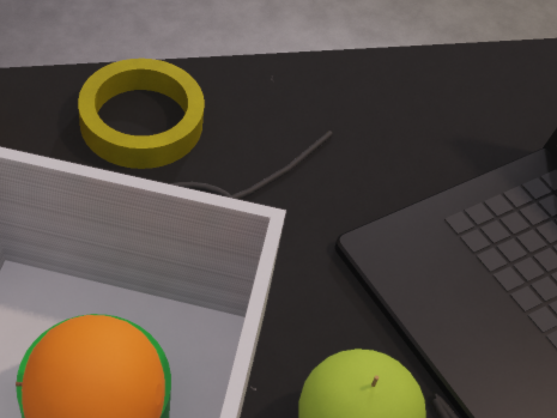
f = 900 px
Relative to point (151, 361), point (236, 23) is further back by 128.8cm.
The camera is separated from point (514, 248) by 69.3cm.
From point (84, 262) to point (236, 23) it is 121.6cm.
